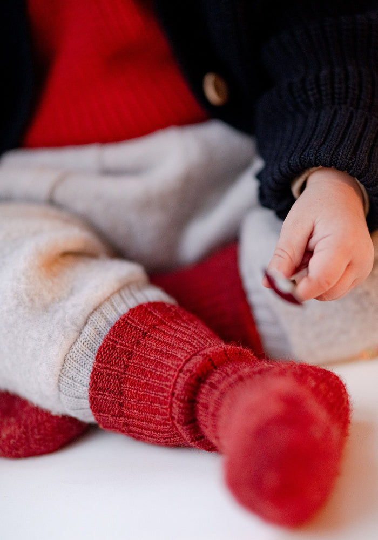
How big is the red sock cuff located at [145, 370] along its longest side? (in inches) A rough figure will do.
3 in
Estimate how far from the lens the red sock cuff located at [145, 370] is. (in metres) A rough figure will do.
0.40 m
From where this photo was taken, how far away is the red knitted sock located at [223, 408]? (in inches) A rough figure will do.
14 in
